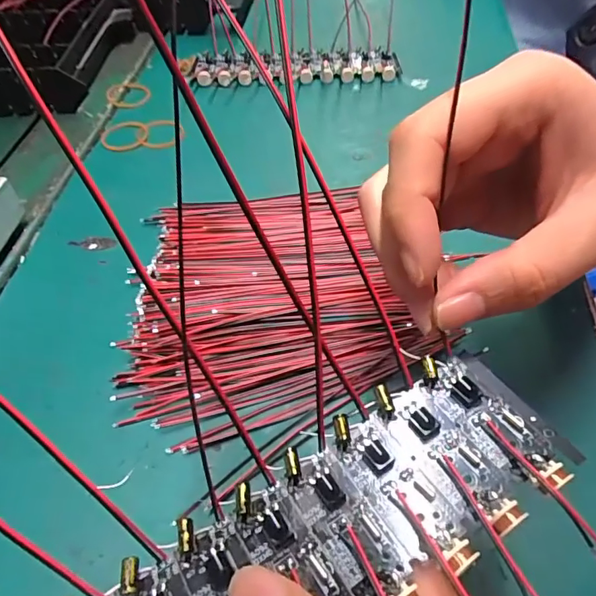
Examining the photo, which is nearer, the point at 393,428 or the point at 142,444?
the point at 393,428

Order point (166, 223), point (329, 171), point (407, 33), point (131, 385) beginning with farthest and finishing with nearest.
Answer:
point (407, 33) → point (329, 171) → point (166, 223) → point (131, 385)

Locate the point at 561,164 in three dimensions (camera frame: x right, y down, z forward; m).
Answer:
(0.076, -0.039, 0.139)

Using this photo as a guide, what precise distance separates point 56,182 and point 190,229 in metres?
0.103

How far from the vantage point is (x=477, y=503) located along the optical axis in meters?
0.119

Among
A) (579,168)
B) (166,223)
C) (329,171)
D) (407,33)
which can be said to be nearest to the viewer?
(579,168)

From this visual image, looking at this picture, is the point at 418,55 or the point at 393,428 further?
the point at 418,55

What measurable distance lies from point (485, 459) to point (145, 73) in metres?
0.384

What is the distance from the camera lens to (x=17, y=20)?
39.2 centimetres

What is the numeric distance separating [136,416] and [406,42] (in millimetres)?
571

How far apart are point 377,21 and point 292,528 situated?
468mm

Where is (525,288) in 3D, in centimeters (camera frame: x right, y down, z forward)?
(6.3, -0.3, 13.3)

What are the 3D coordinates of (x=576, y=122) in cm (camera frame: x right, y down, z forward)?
(7.8, -4.9, 13.4)

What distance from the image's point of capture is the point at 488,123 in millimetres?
131

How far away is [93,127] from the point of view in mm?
338

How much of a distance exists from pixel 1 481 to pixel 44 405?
3.3 cm

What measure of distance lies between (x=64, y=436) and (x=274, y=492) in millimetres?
118

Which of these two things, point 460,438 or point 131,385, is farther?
point 131,385

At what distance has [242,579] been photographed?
4.28 inches

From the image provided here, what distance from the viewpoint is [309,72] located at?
14.68 inches

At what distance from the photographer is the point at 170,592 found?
114 mm

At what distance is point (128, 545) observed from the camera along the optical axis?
17.5 cm

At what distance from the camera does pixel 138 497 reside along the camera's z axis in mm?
185
